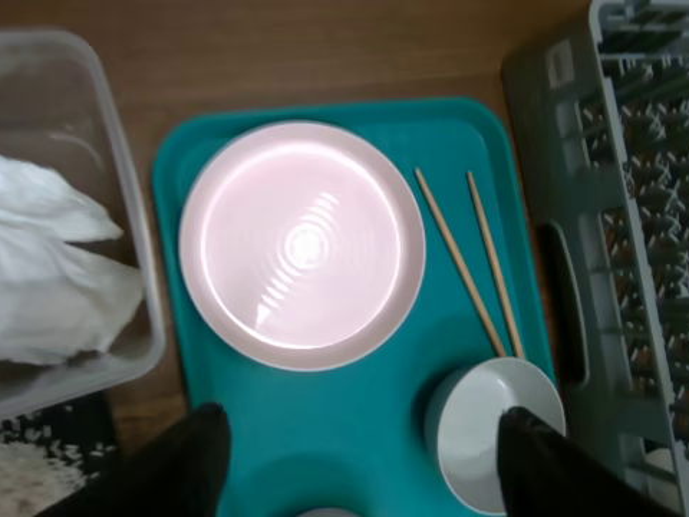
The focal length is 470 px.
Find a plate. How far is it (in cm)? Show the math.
Pixel: (302, 231)
Endpoints: (302, 122), (302, 369)
Apparent size = 369 - 122 = 247 px
Actual size ~ 18.5 cm
Distance = focal length * actual size / apparent size = 470 * 18.5 / 247 = 35.2 cm
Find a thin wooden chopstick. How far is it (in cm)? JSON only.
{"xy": [427, 191], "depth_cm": 40.7}
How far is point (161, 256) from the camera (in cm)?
33.3
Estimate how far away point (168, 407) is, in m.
0.331
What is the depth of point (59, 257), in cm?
29.3
